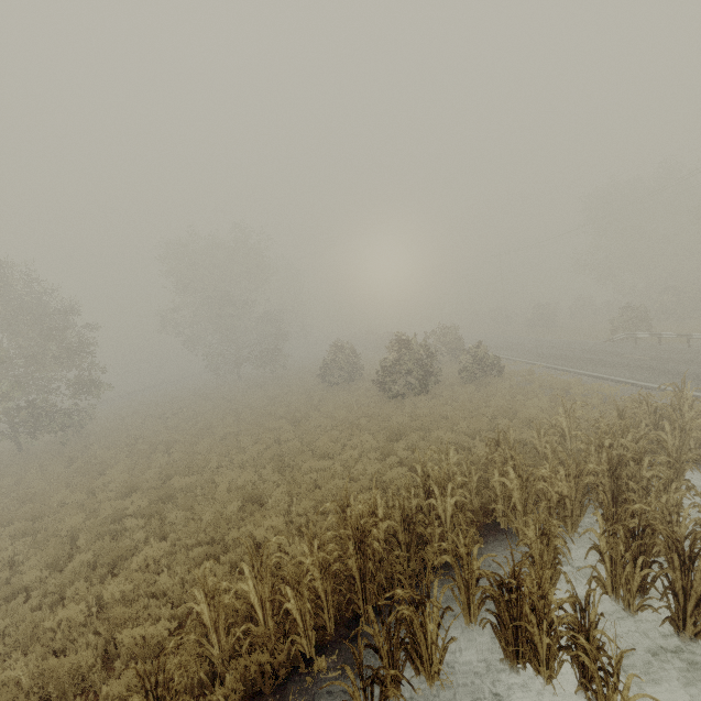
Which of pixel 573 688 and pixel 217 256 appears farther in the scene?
pixel 217 256

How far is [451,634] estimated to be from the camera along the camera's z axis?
562 cm

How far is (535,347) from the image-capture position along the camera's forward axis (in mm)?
29902

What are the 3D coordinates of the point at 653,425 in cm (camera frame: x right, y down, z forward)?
(820, 204, 956)

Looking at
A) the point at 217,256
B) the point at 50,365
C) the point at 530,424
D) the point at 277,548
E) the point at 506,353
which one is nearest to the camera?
the point at 277,548

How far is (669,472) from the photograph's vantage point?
681 cm

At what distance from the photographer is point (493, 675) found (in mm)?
4972

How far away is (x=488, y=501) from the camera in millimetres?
8373

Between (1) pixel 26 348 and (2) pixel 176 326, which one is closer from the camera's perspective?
(1) pixel 26 348

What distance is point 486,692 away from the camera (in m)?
4.76

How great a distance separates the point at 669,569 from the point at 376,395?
16690 mm

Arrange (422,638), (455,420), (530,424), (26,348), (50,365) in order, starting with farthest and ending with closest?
(26,348)
(50,365)
(455,420)
(530,424)
(422,638)

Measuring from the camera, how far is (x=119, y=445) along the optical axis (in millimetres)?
19790

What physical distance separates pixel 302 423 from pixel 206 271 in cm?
2559

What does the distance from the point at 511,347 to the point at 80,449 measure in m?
33.4

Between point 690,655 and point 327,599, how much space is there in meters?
5.22

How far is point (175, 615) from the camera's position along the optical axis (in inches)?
263

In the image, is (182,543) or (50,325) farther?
(50,325)

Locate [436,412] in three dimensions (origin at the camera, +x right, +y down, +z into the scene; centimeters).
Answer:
(392, 284, 1612)

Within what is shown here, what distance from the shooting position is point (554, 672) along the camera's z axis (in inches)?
182
